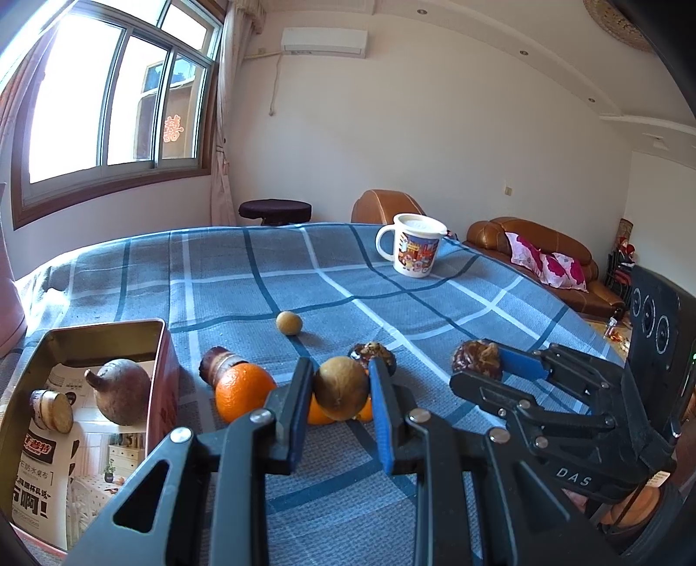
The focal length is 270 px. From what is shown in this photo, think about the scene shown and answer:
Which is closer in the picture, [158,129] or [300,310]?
[300,310]

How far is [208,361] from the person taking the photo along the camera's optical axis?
186mm

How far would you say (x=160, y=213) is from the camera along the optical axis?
1.43 m

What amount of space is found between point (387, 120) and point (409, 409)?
2.61 m

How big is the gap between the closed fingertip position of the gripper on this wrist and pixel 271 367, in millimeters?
119

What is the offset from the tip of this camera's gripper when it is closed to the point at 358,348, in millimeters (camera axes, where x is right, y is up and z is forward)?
(16, -9, 97)

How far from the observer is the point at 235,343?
0.25m

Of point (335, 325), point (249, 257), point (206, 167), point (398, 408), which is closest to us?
point (398, 408)

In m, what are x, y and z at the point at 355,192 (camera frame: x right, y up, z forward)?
(0.144, 0.998, 2.374)

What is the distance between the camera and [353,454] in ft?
0.53

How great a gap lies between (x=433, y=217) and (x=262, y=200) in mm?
1642

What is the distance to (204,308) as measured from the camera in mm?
291

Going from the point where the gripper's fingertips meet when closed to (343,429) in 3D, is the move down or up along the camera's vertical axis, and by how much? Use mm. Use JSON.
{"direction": "down", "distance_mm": 63}

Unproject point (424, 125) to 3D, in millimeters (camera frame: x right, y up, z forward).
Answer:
(793, 1630, 2037)

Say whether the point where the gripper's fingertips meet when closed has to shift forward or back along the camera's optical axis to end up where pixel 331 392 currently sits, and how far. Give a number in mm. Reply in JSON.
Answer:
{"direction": "back", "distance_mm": 19}

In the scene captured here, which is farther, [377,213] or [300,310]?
[377,213]

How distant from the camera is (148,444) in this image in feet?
0.31

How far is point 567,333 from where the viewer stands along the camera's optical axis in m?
0.29

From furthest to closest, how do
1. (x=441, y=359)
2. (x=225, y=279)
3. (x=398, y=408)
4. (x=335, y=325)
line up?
1. (x=225, y=279)
2. (x=335, y=325)
3. (x=441, y=359)
4. (x=398, y=408)

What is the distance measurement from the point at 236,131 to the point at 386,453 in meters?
2.78

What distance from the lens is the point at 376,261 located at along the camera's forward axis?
0.50m

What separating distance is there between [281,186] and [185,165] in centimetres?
95.4

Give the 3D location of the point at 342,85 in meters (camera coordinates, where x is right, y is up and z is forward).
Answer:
(0.021, 1.960, 1.888)

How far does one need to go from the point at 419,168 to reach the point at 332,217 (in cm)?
97.4

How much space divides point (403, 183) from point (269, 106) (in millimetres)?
1505

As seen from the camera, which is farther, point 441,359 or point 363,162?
point 363,162

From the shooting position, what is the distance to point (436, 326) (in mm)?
329
